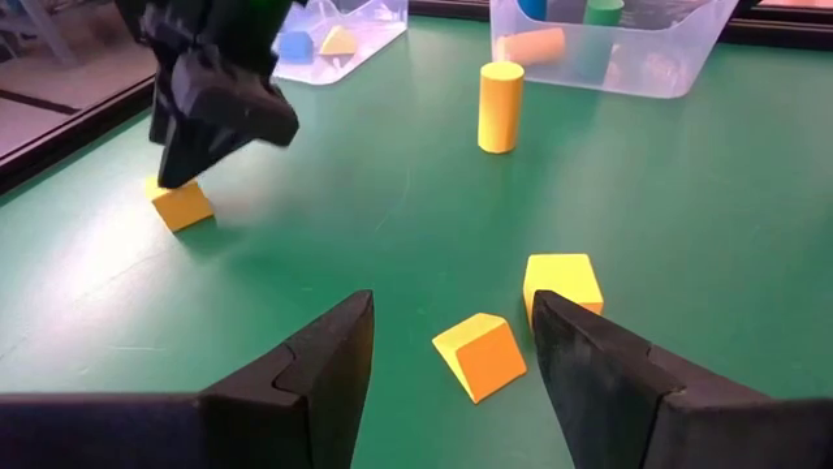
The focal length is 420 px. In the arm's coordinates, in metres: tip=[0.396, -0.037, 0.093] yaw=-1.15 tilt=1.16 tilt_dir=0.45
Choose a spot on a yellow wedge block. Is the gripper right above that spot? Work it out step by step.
Yellow wedge block: pixel (560, 272)
Going straight down, the gripper lands at: (457, 457)
Error right in the picture: about 0.054 m
Error up in the picture: about 0.071 m
Picture right, in the arm's axes = (cos(yaw), sin(yaw)) = (cos(-1.15), sin(-1.15)) = (0.408, -0.913)
Picture up, in the arm's axes = (-sin(yaw), cos(yaw)) = (0.913, 0.408)
Move = error right * picture right + error up * picture up = 0.054 * (0.408, -0.913) + 0.071 * (0.913, 0.408) = (0.087, -0.020) m
New position = tip + move = (0.396, -0.037) + (0.087, -0.020) = (0.483, -0.057) m
Distance to move = sqrt(0.087^2 + (-0.020)^2) = 0.089 m
Lined up (within 0.02 m)? 0.089 >= 0.02, so no
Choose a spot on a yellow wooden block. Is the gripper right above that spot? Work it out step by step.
Yellow wooden block: pixel (475, 345)
Going straight down, the gripper lands at: (457, 457)
Error right in the picture: about 0.010 m
Error up in the picture: about 0.039 m
Picture right, in the arm's axes = (cos(yaw), sin(yaw)) = (cos(-1.15), sin(-1.15)) = (0.408, -0.913)
Picture up, in the arm's axes = (-sin(yaw), cos(yaw)) = (0.913, 0.408)
Move = error right * picture right + error up * picture up = 0.010 * (0.408, -0.913) + 0.039 * (0.913, 0.408) = (0.040, 0.007) m
New position = tip + move = (0.396, -0.037) + (0.040, 0.007) = (0.436, -0.030) m
Distance to move = sqrt(0.040^2 + 0.007^2) = 0.041 m
Lined up (within 0.02 m)? 0.041 >= 0.02, so no
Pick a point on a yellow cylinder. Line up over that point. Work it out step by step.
Yellow cylinder: pixel (501, 73)
Going straight down, the gripper lands at: (457, 457)
Error right in the picture: about 0.044 m
Error up in the picture: about 0.225 m
Picture right, in the arm's axes = (cos(yaw), sin(yaw)) = (cos(-1.15), sin(-1.15)) = (0.408, -0.913)
Picture up, in the arm's axes = (-sin(yaw), cos(yaw)) = (0.913, 0.408)
Move = error right * picture right + error up * picture up = 0.044 * (0.408, -0.913) + 0.225 * (0.913, 0.408) = (0.223, 0.052) m
New position = tip + move = (0.396, -0.037) + (0.223, 0.052) = (0.619, 0.015) m
Distance to move = sqrt(0.223^2 + 0.052^2) = 0.229 m
Lined up before moving (within 0.02 m)? 0.229 >= 0.02, so no
